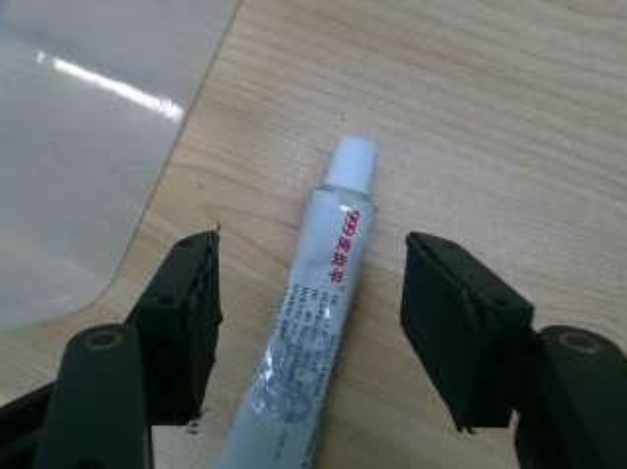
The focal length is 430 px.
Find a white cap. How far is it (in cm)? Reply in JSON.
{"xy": [349, 174], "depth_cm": 13.1}
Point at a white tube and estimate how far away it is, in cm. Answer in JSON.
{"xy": [271, 440], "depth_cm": 13.4}
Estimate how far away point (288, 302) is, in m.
0.13
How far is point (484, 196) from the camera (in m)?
0.14
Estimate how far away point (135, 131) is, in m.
0.16
